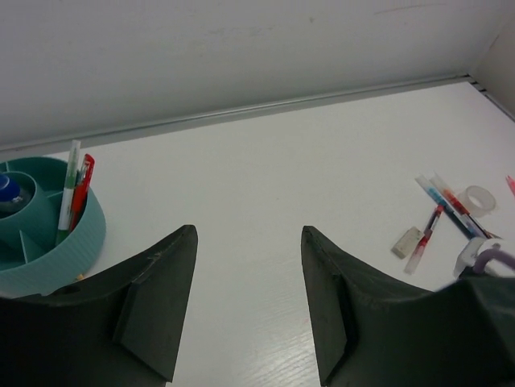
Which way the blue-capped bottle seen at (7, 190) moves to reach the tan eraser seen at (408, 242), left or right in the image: right.
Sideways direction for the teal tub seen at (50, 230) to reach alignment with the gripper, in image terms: right.
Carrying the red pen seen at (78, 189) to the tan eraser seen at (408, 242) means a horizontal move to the right in the frame.
